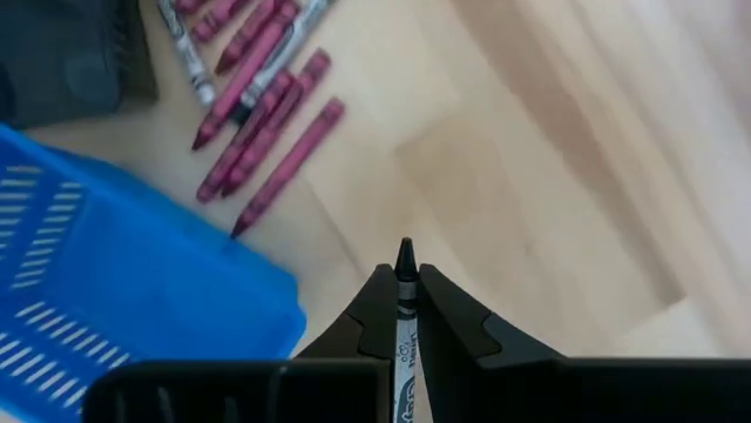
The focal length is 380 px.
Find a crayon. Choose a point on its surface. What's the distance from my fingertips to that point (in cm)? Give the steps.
Where the fingertips would meet: pixel (411, 279), depth: about 10.9 cm
Crayon: pixel (317, 66), depth: about 19.1 cm
Ahead = object depth - fingertip depth = 19.1 - 10.9 = 8.2 cm
Right of the fingertips: about -3.9 cm
Down from the fingertips: about -9.3 cm
Total distance = sqrt(ahead^2 + right^2 + down^2) = sqrt(8.2^2 + (-3.9)^2 + (-9.3)^2) = 13.0 cm
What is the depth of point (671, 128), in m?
0.191
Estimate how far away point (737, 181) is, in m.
0.193
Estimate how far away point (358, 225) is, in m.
0.205
